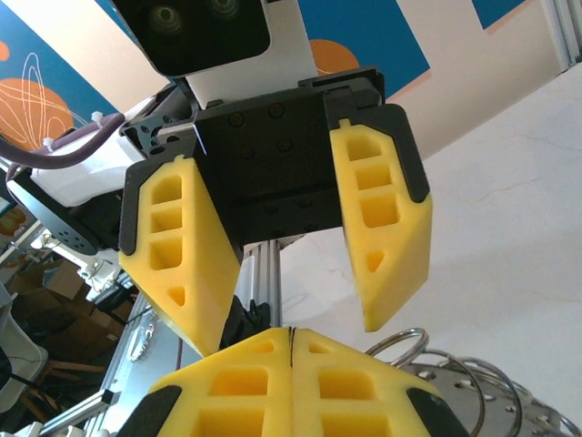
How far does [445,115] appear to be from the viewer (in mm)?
742

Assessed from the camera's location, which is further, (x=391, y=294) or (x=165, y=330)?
(x=165, y=330)

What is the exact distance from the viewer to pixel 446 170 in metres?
0.663

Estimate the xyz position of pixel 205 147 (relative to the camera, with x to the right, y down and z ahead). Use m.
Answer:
(-0.034, -0.028, 0.144)

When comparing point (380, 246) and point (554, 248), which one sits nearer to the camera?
point (380, 246)

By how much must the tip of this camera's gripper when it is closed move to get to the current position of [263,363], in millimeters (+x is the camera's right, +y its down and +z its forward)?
(-7, -4, -22)

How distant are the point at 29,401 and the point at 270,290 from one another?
2357 millimetres

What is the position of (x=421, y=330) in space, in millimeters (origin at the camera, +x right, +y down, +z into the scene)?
(172, 146, 463)

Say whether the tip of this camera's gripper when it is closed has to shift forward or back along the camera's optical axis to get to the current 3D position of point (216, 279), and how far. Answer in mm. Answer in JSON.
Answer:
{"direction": "forward", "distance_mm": 29}

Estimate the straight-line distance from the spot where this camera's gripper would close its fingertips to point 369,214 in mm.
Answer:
43

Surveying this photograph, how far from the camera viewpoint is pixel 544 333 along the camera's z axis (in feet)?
1.266

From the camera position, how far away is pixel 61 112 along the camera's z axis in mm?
707

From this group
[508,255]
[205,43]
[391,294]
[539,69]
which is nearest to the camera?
[391,294]

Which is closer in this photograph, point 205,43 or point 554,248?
point 205,43

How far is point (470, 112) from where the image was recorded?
74.1 centimetres

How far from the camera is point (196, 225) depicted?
11.4 centimetres

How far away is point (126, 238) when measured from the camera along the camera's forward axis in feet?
0.370

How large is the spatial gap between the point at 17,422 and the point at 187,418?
2.896m

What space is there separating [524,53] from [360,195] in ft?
2.571

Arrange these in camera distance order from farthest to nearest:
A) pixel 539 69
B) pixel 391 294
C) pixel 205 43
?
pixel 539 69, pixel 205 43, pixel 391 294

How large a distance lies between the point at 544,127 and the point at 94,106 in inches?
32.25

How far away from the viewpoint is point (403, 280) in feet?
0.322

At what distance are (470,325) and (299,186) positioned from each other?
0.389 metres

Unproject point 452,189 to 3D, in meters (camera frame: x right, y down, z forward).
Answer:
(0.284, -0.050, 0.620)

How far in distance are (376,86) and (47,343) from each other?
11.513ft

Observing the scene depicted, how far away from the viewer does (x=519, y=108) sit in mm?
649

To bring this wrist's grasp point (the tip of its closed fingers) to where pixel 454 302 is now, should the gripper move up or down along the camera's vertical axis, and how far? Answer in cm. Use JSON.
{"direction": "down", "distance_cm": 7.9}
